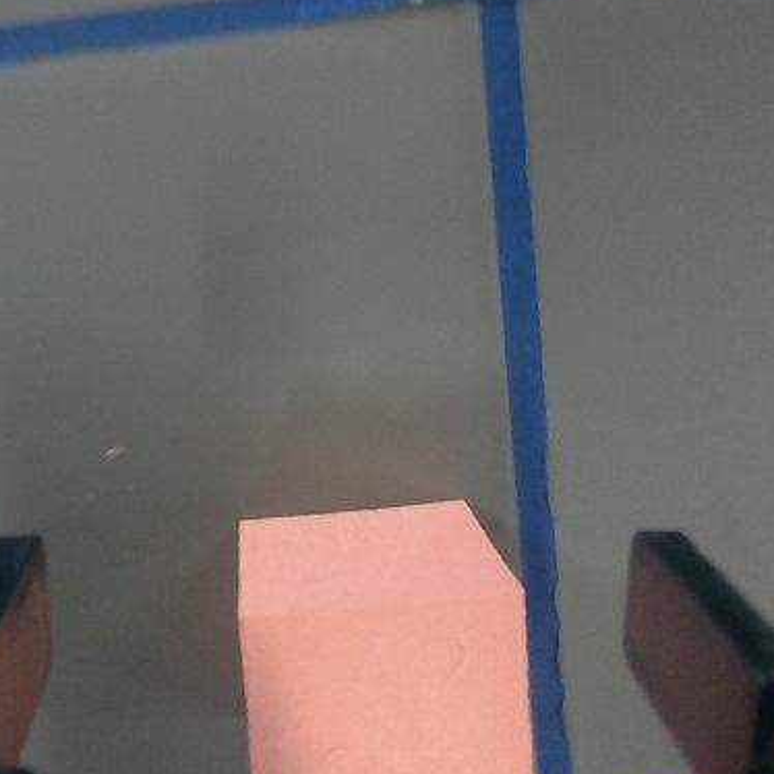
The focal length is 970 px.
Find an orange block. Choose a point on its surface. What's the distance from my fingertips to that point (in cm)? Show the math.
Where the fingertips would meet: at (334, 563), depth ≈ 15.9 cm
Orange block: at (379, 615), depth ≈ 20.3 cm
Forward = object depth - fingertip depth = 20.3 - 15.9 = 4.4 cm
Right of the fingertips ≈ 1.2 cm
Down from the fingertips ≈ 2.2 cm
Total distance = sqrt(forward^2 + right^2 + down^2) = sqrt(4.4^2 + 1.2^2 + 2.2^2) = 5.1 cm
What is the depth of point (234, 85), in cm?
24.1
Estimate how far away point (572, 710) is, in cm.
27.0
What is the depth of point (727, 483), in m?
0.26
